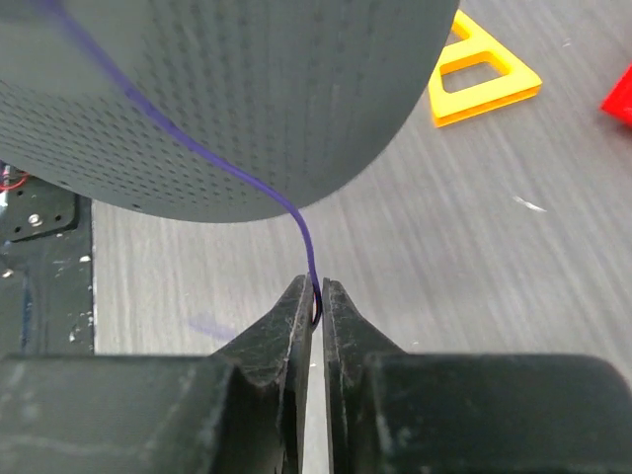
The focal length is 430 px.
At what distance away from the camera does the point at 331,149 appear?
4.31 inches

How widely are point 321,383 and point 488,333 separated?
0.420 ft

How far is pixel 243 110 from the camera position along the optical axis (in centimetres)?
10.1

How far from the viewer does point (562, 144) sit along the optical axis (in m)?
0.357

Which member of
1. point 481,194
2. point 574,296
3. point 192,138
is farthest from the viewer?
point 481,194

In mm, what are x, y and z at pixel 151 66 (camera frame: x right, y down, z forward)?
(-37, -38, 95)

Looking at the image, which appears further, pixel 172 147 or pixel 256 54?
pixel 172 147

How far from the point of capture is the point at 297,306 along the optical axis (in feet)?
0.370

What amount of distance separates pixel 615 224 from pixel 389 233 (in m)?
0.175

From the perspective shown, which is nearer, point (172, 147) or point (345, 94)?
point (345, 94)

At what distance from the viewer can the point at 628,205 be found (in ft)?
1.077

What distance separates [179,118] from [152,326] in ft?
0.926

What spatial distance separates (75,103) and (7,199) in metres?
0.383

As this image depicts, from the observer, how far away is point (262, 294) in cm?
34.7

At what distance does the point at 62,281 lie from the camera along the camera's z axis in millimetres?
378

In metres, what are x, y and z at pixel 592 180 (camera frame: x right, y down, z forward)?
(0.226, -0.046, 0.341)

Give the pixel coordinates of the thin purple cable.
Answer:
[245, 177]

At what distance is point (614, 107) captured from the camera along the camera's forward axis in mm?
327
